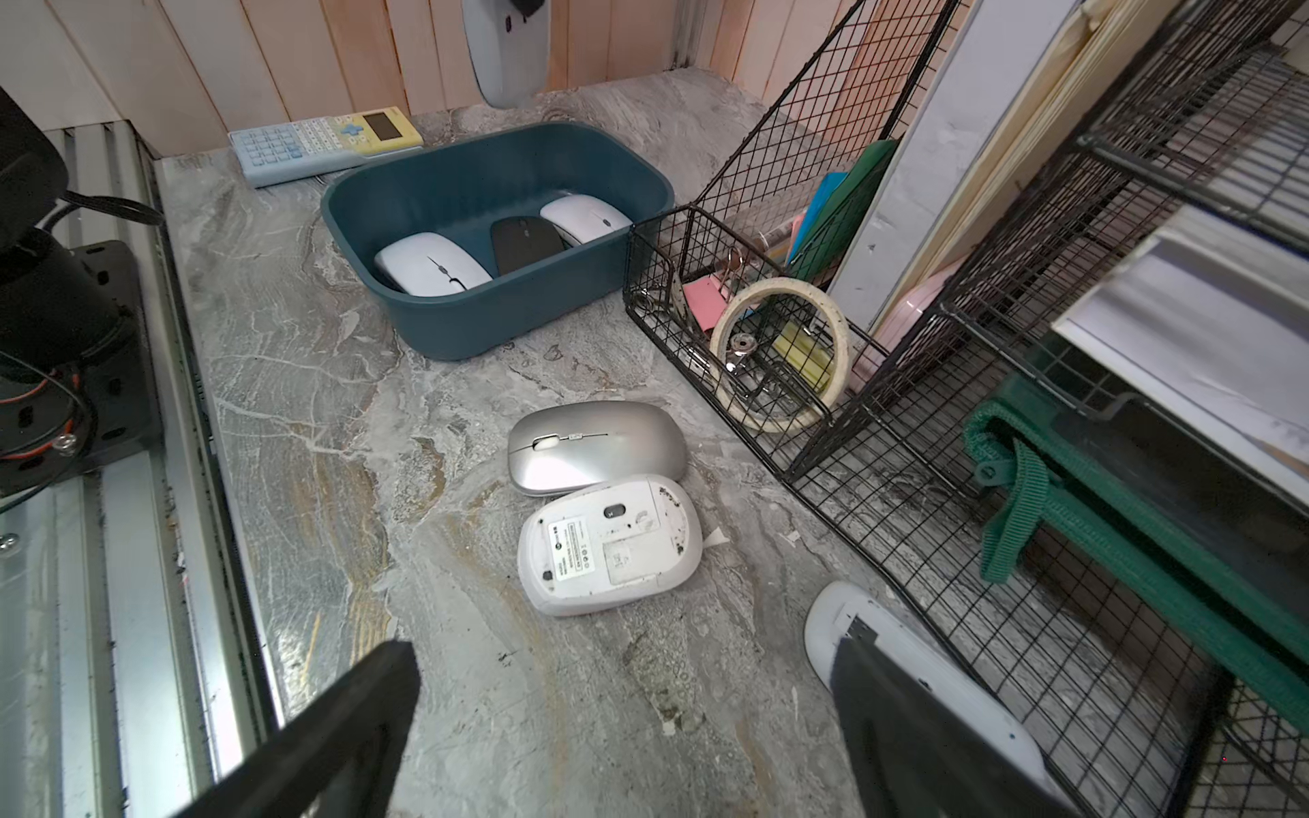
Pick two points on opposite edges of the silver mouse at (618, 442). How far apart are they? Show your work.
Physical size ≈ 11.0 cm
Opposite edges: (507, 455), (682, 435)
Size in the image = √((682 - 507)² + (455 - 435)²) = 176 px
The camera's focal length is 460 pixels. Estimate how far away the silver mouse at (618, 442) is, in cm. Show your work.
Distance from the camera = focal length · physical size / size in the image = 460 · 11.0 / 176 = 28.8 cm
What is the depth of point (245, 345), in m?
0.33
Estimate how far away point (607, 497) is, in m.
0.25
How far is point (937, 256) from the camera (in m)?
0.29
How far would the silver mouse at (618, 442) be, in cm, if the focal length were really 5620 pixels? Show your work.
Distance from the camera = focal length · physical size / size in the image = 5620 · 11.0 / 176 = 351.2 cm
